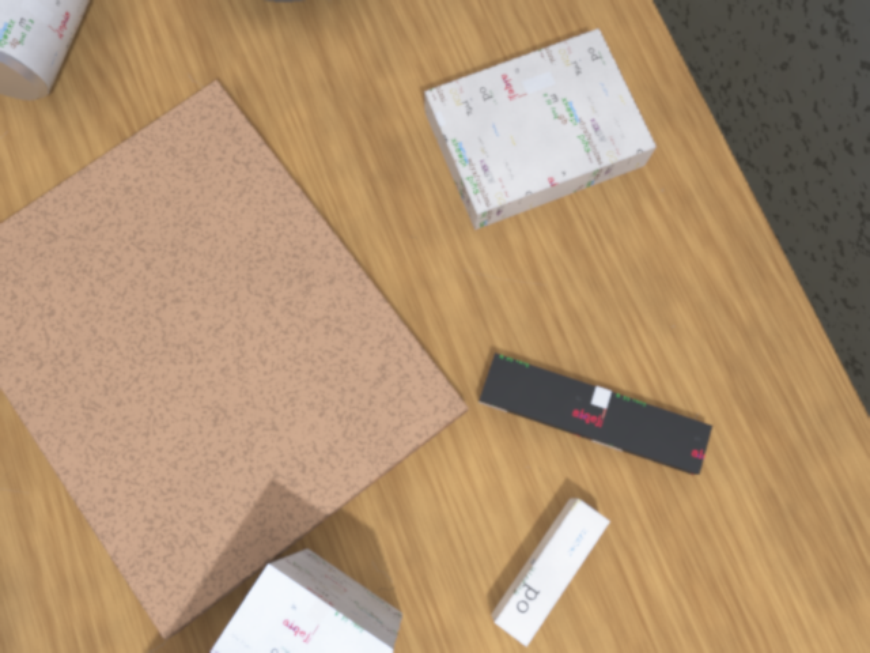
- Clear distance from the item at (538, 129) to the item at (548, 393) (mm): 79
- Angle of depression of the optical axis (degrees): 78
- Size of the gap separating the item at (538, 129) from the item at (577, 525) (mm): 170
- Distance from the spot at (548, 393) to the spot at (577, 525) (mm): 75
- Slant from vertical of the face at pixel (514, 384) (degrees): 90
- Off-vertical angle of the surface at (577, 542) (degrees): 90
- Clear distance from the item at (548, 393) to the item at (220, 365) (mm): 8
